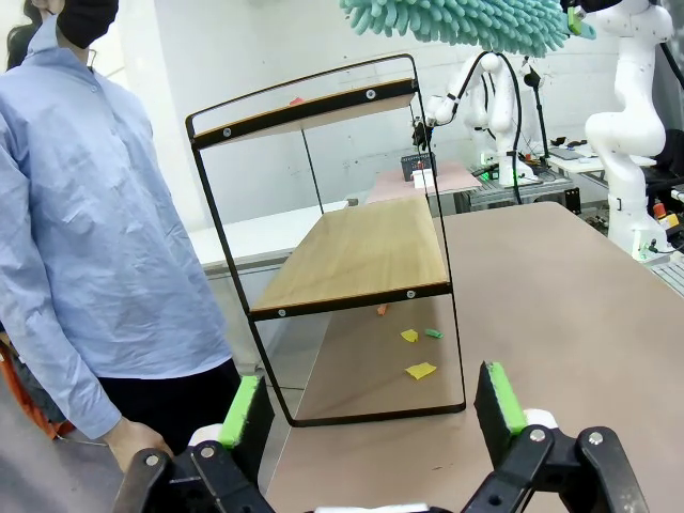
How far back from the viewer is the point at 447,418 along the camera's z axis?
0.393 m

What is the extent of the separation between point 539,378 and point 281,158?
125.58 inches

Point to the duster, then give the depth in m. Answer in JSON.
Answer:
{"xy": [460, 21], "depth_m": 0.272}

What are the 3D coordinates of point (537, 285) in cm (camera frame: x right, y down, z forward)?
(33.7, 4.0, 61.2)

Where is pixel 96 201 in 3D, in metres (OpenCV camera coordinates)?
(-0.347, -0.086, 0.466)

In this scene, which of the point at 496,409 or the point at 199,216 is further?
the point at 199,216

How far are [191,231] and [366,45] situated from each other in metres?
2.371

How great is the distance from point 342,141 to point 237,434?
12.085ft

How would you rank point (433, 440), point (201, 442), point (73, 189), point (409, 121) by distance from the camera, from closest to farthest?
point (201, 442)
point (433, 440)
point (73, 189)
point (409, 121)

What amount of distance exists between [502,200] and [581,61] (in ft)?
8.091

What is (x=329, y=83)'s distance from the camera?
10.949ft

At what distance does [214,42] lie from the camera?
88.88 inches

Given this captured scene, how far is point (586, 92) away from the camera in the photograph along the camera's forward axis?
3056 millimetres

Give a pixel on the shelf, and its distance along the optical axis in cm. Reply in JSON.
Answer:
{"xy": [353, 258], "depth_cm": 46.0}

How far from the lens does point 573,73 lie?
3.005 m

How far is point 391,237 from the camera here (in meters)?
0.503

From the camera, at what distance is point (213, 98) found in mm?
2210

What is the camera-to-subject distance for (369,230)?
555 millimetres

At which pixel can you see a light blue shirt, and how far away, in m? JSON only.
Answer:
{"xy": [97, 214], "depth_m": 0.466}

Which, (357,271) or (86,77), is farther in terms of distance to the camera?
(86,77)
